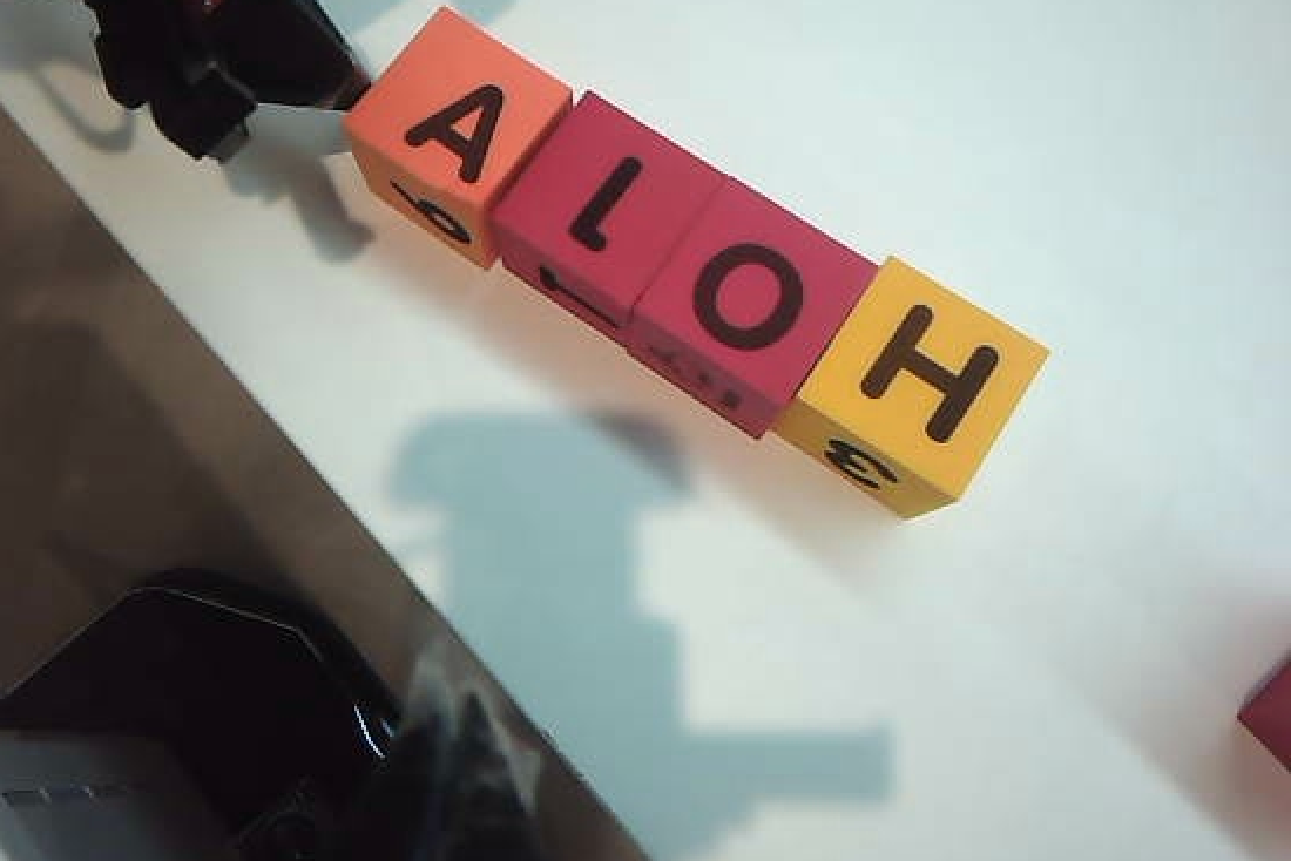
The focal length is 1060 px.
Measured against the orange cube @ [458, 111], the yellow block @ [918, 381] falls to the right in the image.
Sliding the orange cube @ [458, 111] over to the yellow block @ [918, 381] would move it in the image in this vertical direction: down.
